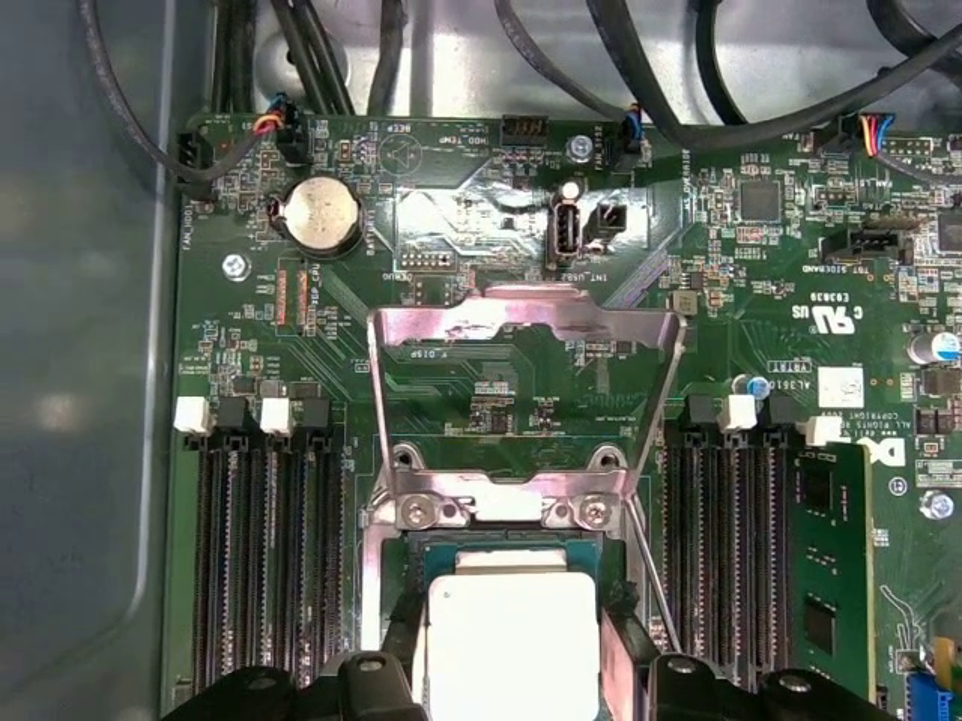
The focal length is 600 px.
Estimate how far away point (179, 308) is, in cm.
16.2
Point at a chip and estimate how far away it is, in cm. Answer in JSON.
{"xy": [759, 194], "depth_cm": 16.9}
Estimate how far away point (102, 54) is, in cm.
12.4
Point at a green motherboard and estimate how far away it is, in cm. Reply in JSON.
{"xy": [737, 241], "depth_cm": 16.9}
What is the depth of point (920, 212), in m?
0.171
